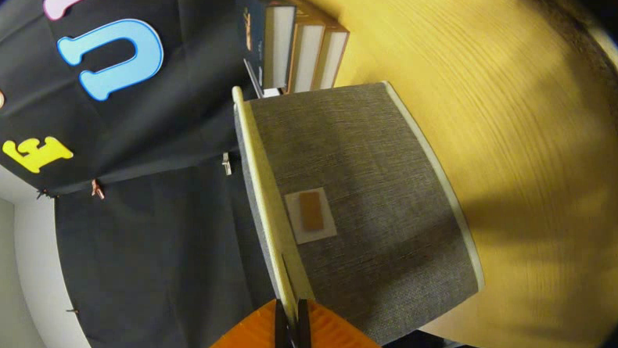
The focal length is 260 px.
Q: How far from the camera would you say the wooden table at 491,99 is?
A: 0.157 meters
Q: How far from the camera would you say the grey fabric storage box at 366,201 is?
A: 0.189 meters
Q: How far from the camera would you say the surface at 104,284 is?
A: 0.792 meters
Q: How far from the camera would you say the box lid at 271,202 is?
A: 0.170 meters
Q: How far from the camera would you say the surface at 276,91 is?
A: 0.412 meters
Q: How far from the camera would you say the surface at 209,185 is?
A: 1.094 meters
